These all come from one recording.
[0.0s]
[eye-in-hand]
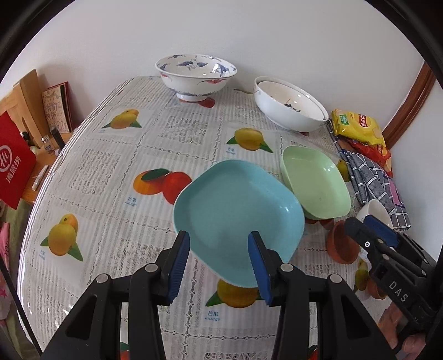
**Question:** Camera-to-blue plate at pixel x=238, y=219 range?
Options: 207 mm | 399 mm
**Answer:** 207 mm

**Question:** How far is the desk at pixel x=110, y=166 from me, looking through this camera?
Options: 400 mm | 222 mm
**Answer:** 222 mm

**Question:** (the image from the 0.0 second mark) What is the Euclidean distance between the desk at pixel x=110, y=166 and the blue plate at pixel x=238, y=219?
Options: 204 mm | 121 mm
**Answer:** 204 mm

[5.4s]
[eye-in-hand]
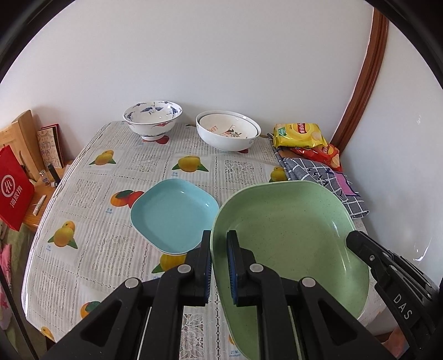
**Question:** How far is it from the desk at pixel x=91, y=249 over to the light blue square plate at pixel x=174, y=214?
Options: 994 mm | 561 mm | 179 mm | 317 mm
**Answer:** 179 mm

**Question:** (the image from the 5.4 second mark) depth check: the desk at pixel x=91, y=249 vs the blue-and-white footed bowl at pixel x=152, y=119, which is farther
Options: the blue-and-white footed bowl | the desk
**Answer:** the blue-and-white footed bowl

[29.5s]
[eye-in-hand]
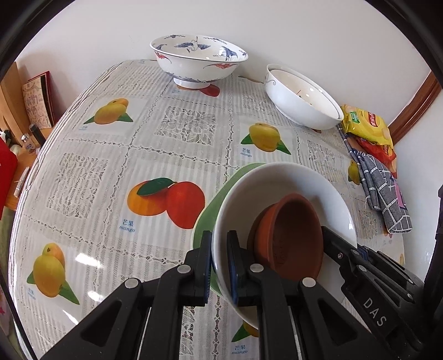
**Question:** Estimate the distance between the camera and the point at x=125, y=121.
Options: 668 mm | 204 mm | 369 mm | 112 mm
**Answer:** 204 mm

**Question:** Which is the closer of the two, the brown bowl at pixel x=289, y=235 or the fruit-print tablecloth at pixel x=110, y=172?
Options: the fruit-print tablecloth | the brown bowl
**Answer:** the brown bowl

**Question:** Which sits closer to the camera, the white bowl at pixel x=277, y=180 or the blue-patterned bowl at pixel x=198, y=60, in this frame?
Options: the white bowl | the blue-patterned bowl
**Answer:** the white bowl

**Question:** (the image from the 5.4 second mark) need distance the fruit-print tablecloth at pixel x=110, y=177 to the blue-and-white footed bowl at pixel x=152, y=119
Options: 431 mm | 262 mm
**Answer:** 262 mm

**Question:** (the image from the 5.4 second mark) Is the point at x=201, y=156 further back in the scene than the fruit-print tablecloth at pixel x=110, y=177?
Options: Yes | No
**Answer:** Yes

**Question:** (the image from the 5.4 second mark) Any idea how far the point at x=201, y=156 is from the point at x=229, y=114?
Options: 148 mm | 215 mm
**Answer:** 215 mm

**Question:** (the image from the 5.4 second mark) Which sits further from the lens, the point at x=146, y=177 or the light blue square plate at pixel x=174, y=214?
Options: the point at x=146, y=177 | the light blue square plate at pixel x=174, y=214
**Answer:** the point at x=146, y=177

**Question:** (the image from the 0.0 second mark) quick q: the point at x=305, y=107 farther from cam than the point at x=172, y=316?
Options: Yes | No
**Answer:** Yes

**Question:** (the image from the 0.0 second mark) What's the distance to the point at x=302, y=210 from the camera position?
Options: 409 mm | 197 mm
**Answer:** 197 mm

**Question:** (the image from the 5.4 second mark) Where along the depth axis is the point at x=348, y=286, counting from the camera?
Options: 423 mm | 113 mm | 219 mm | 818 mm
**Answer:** 113 mm

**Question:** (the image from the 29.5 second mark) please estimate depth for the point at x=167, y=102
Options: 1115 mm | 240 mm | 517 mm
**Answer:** 240 mm

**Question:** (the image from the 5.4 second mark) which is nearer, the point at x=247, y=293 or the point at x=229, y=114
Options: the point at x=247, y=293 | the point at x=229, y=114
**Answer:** the point at x=247, y=293

